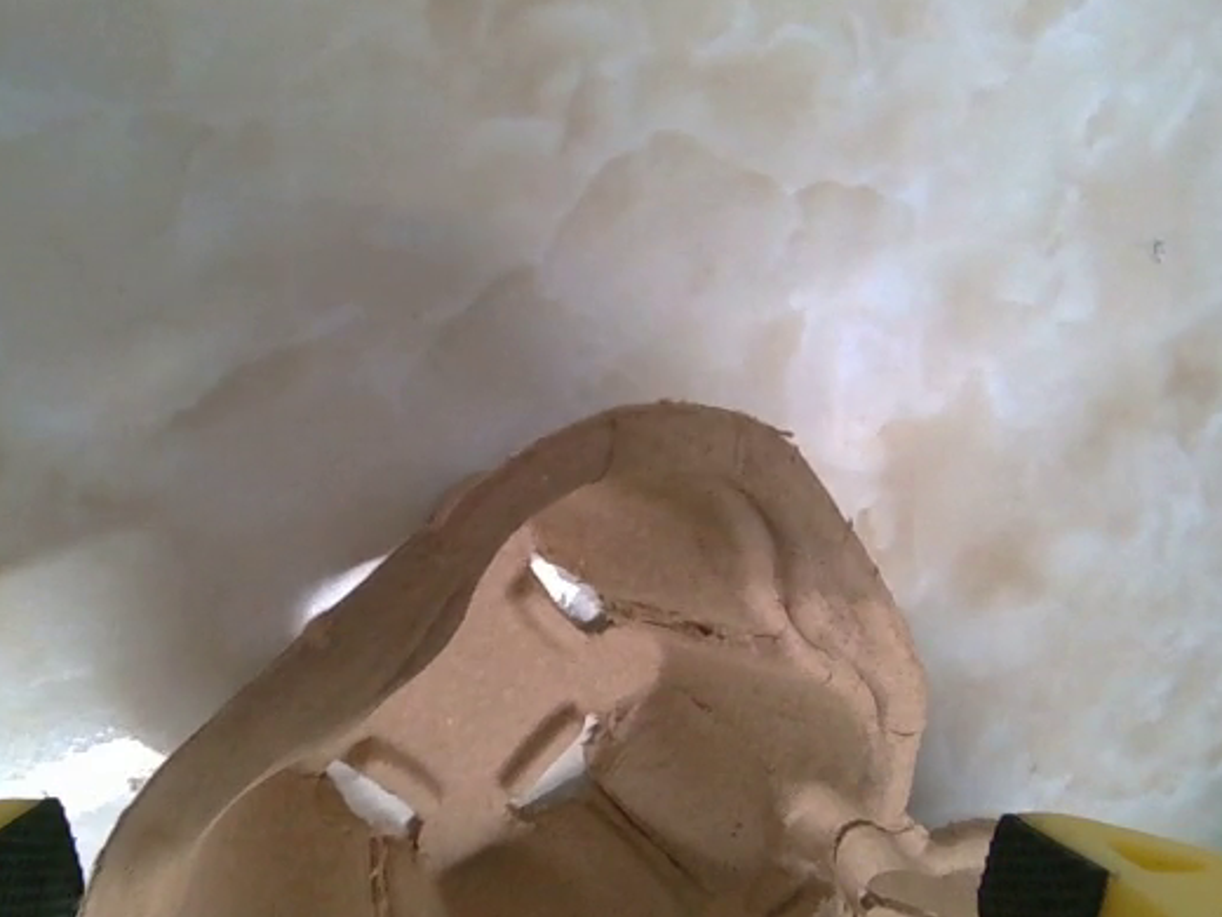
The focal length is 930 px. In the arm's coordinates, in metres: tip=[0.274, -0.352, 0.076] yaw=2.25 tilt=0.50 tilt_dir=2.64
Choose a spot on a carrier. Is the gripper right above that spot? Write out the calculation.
Carrier: pixel (562, 814)
Where the gripper would land: (358, 639)
Error right in the picture ~ 0.034 m
Error up in the picture ~ -0.038 m
Picture right, in the arm's axes = (cos(yaw), sin(yaw)) = (cos(2.25), sin(2.25)) = (-0.628, 0.778)
Picture up, in the arm's axes = (-sin(yaw), cos(yaw)) = (-0.778, -0.628)
Move = error right * picture right + error up * picture up = 0.034 * (-0.628, 0.778) + (-0.038) * (-0.778, -0.628) = (0.008, 0.050) m
New position = tip + move = (0.274, -0.352) + (0.008, 0.050) = (0.282, -0.302) m
Length of the move = sqrt(0.008**2 + 0.050**2) = 0.051 m
Lined up (within 0.02 m)? 0.051 >= 0.02, so no
